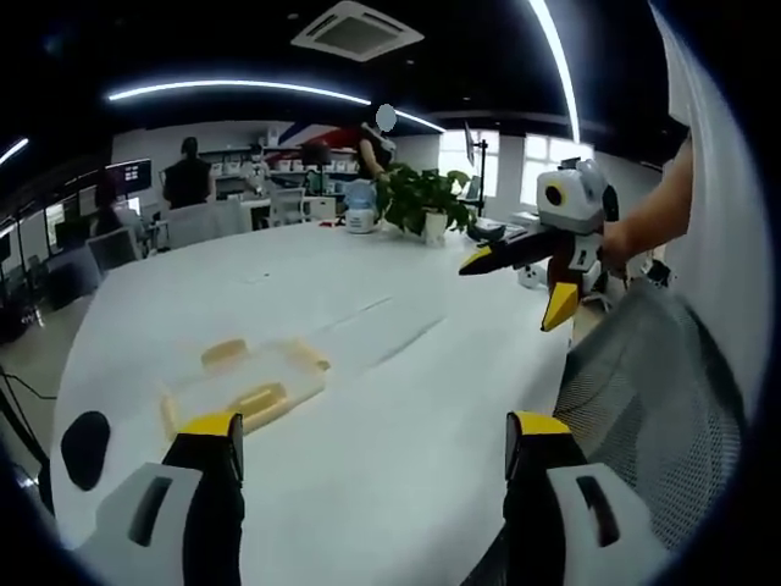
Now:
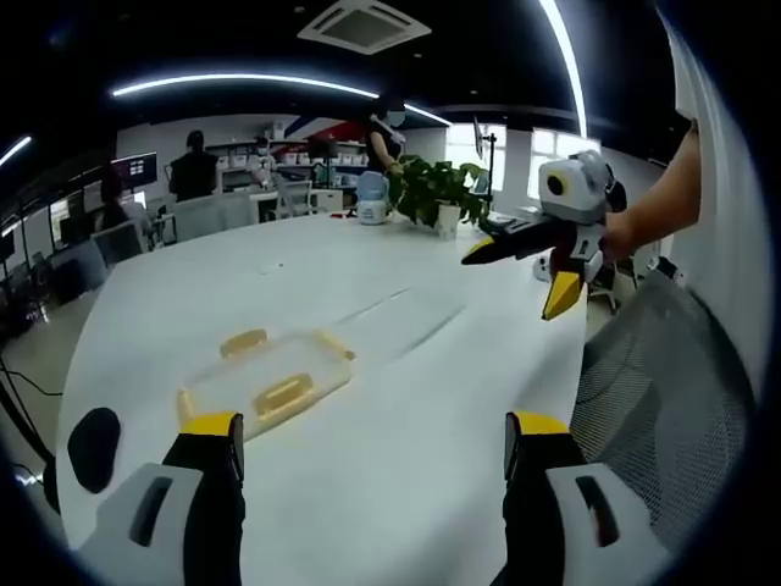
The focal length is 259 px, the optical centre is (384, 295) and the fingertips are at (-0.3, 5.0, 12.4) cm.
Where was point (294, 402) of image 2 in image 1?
[268, 410]
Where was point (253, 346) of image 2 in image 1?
[232, 355]
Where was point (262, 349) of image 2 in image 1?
[241, 358]
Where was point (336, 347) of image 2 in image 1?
[311, 356]
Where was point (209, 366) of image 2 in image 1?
[191, 374]
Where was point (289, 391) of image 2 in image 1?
[262, 399]
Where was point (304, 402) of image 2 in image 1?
[278, 409]
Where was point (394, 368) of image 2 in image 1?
[371, 377]
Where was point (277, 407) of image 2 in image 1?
[251, 414]
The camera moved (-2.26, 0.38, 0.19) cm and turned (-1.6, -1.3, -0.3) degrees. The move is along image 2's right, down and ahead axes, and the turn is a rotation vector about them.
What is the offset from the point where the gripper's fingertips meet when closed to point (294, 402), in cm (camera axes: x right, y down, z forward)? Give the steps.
Match in image 1: (268, 410)
Lens distortion: too large to triangulate
Depth ≈ 20.8 cm
Right of the camera ≈ -8.1 cm
Down from the camera ≈ 9.5 cm
From the fingertips = (right, down, depth) − fingertips = (-8.1, 9.5, 20.8) − (-0.3, 5.0, 12.4) = (-7.8, 4.5, 8.4) cm
If I closed now, would that point be between the fingertips? no
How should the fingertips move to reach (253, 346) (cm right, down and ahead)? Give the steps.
Match in image 1: (232, 355)
Lens distortion: too large to triangulate
Depth ≈ 26.7 cm
Right of the camera ≈ -15.2 cm
Down from the camera ≈ 5.8 cm
From the fingertips = (right, down, depth) − fingertips = (-15.2, 5.8, 26.7) − (-0.3, 5.0, 12.4) = (-14.9, 0.8, 14.3) cm
If I closed now, would that point be between the fingertips? no
